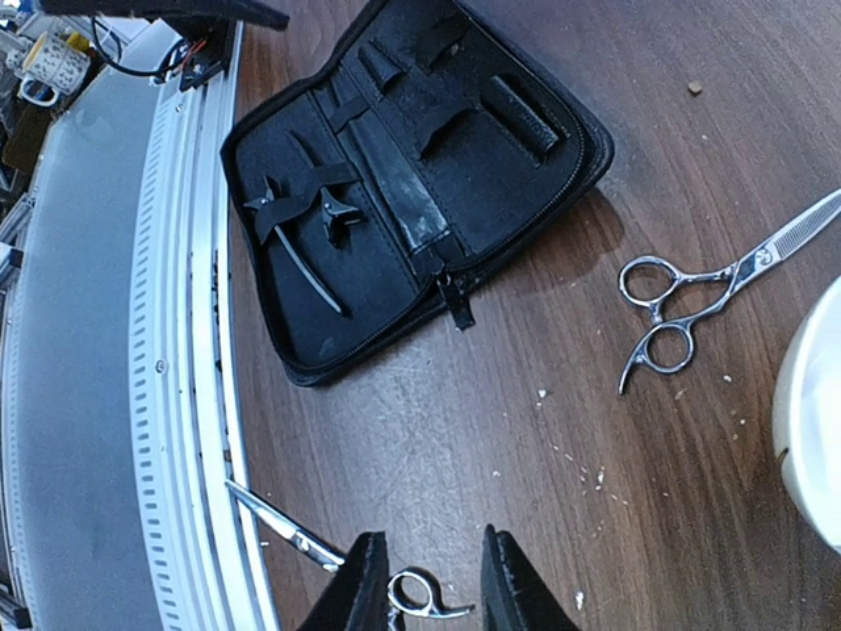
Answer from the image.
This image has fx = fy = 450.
- If the hand keeps moving straight where it points, how far until the fingertips are level with the black case at (434, 130)?
- Roughly 7.5 inches ahead of the tips.
- Does the robot need to move its hand up or down, as its camera sees things, to point at the black case at (434, 130)?
- That's a move up.
